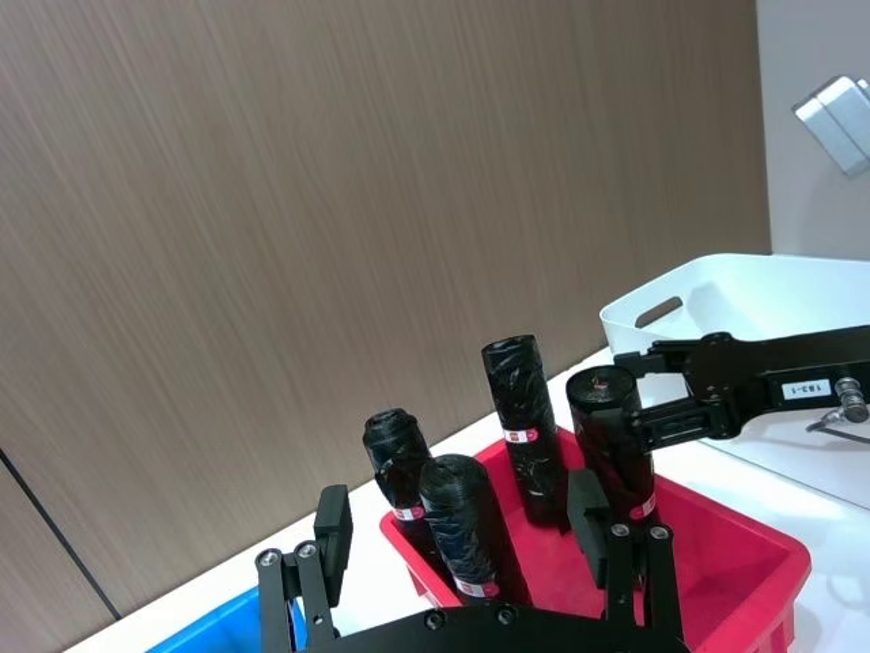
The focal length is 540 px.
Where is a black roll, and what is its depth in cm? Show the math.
Position in the image: (464, 513)
Opposite edges: (438, 546), (504, 523)
Apparent size = sqrt((504 - 438)**2 + (546 - 523)**2) = 70 px
Actual size ~ 4.0 cm
Depth = focal length * actual size / apparent size = 540 * 4.0 / 70 = 30.9 cm
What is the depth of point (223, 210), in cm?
49.1
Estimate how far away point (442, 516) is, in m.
0.29
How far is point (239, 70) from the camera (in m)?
0.48
